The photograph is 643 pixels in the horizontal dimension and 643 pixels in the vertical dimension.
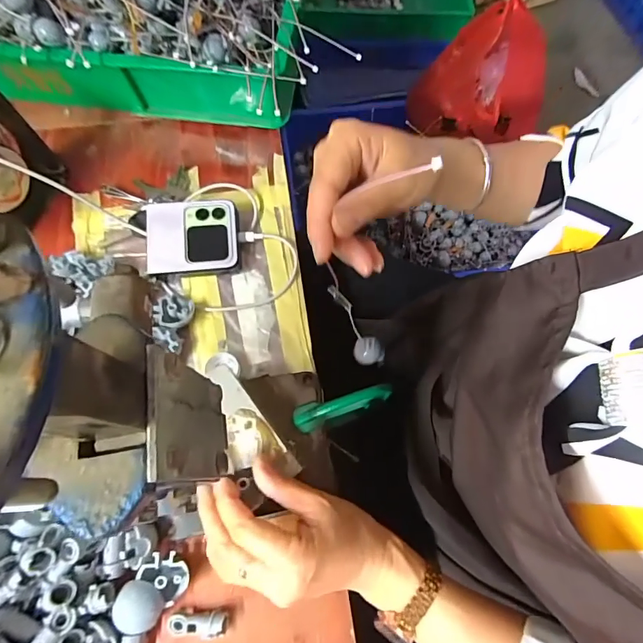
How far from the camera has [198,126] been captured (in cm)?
53.0

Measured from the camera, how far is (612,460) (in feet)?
0.686

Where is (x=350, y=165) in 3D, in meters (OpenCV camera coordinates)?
(0.018, -0.093, 0.243)

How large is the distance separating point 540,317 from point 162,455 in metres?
0.209

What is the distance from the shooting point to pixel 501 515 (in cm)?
23.5

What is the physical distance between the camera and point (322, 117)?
40.78 inches

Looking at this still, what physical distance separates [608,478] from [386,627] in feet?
0.614

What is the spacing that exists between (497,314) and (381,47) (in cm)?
110.9

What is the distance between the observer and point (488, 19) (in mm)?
727

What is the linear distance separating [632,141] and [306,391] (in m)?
0.295

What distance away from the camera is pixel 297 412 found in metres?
0.359

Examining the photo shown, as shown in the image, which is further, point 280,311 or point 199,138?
point 199,138

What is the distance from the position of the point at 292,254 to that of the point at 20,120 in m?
0.291

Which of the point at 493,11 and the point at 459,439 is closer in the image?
the point at 459,439

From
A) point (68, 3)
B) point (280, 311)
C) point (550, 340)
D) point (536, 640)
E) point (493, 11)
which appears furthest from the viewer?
point (493, 11)

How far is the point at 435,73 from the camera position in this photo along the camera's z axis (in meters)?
0.833

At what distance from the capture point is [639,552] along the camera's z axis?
0.191 metres

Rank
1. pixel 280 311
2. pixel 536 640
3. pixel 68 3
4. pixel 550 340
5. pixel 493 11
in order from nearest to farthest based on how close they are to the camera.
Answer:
pixel 550 340
pixel 536 640
pixel 280 311
pixel 68 3
pixel 493 11

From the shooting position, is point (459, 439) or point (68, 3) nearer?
point (459, 439)

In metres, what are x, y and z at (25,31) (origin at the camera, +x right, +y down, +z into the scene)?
(-0.303, -0.301, 0.461)

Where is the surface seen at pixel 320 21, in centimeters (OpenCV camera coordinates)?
(0.0, -73.9, 100.5)

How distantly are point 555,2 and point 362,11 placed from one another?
1.592 metres

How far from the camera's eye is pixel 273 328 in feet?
1.396
